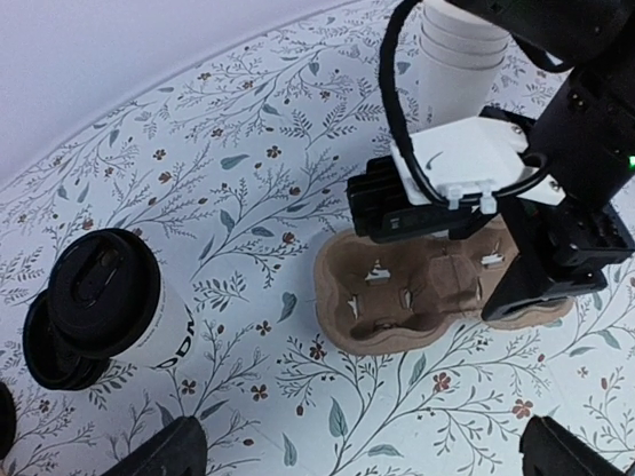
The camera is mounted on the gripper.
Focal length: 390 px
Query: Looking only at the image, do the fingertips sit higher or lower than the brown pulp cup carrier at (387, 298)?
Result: lower
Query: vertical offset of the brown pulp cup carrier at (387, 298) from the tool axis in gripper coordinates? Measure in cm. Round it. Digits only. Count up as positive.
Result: -9
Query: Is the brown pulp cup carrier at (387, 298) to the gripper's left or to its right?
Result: right
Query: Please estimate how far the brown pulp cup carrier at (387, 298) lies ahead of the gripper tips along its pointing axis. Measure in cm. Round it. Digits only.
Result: 22
